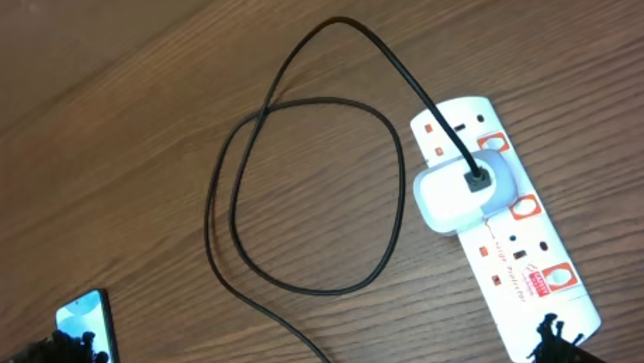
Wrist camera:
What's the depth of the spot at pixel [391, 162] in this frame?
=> approx. 41.2 centimeters
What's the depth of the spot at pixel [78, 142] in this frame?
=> approx. 58.3 centimeters
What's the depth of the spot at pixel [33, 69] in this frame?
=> approx. 56.9 centimeters
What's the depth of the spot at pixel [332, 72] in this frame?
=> approx. 45.9 centimeters
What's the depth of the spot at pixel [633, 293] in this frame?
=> approx. 32.0 centimeters
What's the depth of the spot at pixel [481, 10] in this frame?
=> approx. 41.3 centimeters
